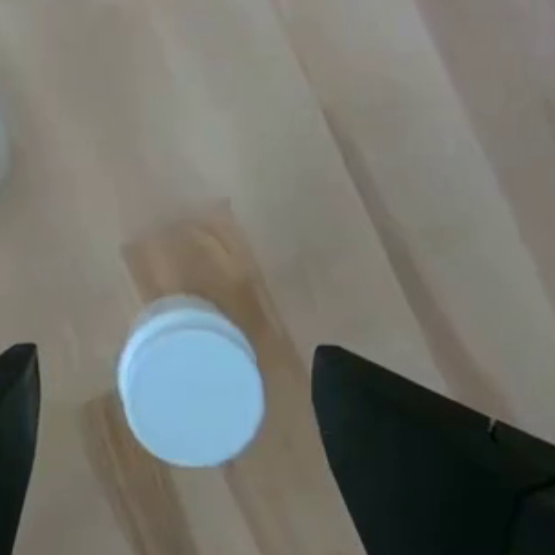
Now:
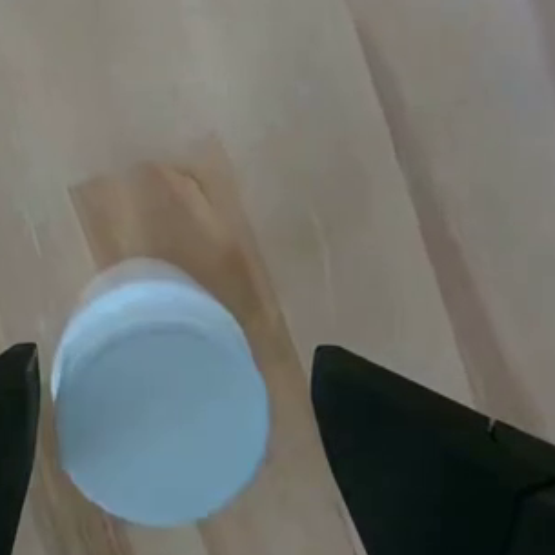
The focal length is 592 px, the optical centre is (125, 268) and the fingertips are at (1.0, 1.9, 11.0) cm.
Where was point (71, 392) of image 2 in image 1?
[131, 394]
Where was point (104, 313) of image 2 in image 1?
[152, 333]
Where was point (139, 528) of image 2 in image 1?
[180, 470]
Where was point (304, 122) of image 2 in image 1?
[289, 183]
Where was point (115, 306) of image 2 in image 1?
[158, 327]
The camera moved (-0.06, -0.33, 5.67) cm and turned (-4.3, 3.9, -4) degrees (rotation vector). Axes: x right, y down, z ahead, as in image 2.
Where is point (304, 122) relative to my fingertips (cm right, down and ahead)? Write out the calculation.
In image 1: (289, 183)
Lens distortion: small
With the camera's turn undone = (289, 183) rotated by (4.3, -3.9, 4) degrees = (255, 149)
Disparity in x = 255 - 304 = -49 px
Pixels from centre = 255 - 125 = 130 px
Depth = (focal length · move right - pixels from centre · move ahead) / disparity = (592 · (-0.06) - 130 · 5.67) / (-49) = (-35.52 - 737.1) / (-49) = -772.62 / (-49) = 15.8 cm
Right of the camera = (x - centre x) · depth / focal length = (304 - 125) · 15.8 / 592 = 4.8 cm
Down from the camera = (y - centre y) · depth / focal length = (122 - 268) · 15.8 / 592 = -3.9 cm
From the fingertips = (right, down, depth) - fingertips = (4.8, -3.9, 15.8) - (1.0, 1.9, 11.0) = (3.8, -5.8, 4.8) cm
Would the fingertips close on that exact spot? no
